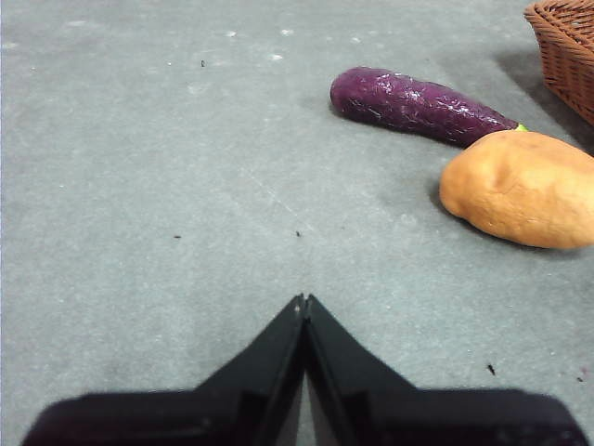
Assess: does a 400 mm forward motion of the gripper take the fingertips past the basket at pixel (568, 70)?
Yes

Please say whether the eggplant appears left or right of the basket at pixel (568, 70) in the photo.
Left

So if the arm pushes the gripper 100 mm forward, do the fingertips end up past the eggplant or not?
No

